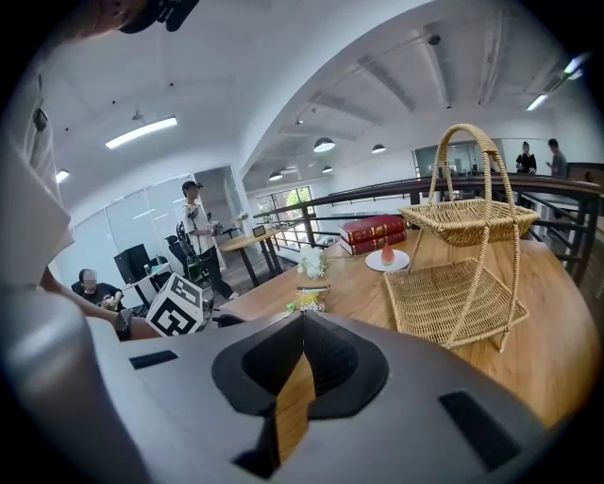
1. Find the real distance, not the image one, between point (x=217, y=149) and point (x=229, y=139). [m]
0.39 meters
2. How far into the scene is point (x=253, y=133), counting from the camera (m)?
2.02 meters
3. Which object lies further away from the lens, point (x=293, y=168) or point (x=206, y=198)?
point (x=293, y=168)
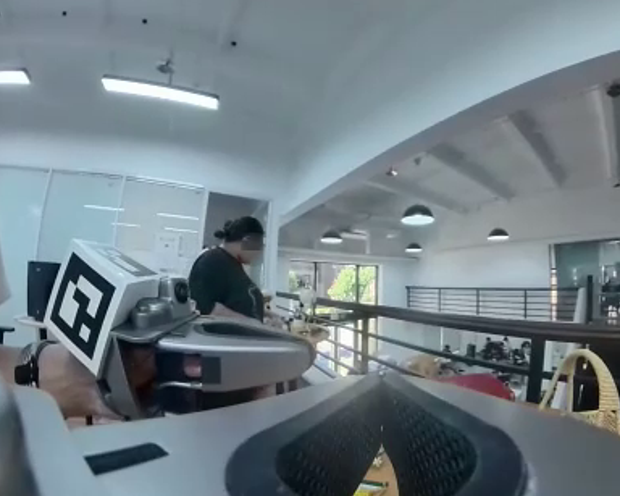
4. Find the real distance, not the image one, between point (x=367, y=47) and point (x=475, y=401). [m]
3.07 meters
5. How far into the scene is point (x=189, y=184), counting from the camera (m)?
3.28 meters
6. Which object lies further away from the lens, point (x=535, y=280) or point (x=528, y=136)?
point (x=535, y=280)
